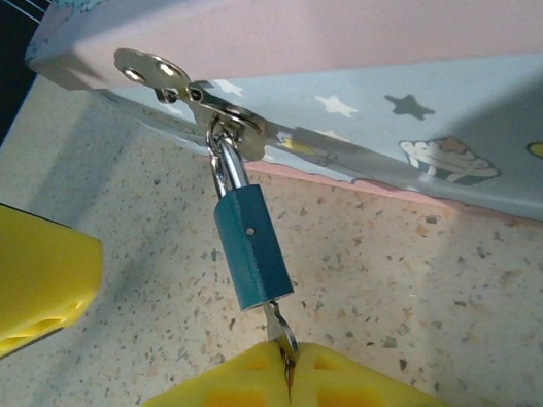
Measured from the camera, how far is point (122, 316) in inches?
7.05

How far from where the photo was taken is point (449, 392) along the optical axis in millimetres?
81

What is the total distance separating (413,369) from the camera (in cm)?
8.8

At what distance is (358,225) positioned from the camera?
0.114 m

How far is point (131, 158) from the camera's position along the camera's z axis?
0.240 m

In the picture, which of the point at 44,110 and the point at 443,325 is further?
the point at 44,110

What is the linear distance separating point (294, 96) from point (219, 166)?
0.030 m

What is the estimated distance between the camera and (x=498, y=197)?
7.7 cm

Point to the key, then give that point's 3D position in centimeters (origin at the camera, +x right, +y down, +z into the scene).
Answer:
(278, 326), at (0.2, 2.7, 8.7)

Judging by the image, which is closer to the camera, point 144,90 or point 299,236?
point 144,90

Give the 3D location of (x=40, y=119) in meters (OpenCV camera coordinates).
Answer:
(-0.255, -0.093, 0.453)

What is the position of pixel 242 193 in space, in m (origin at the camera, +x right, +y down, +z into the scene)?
(-0.006, -0.002, 0.085)

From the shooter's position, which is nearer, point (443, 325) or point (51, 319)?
point (443, 325)

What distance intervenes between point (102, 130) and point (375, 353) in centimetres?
26.3

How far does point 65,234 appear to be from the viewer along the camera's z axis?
0.123m

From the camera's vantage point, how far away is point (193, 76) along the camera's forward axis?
0.075m

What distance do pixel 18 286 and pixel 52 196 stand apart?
0.223 m

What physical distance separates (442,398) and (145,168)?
0.184 m
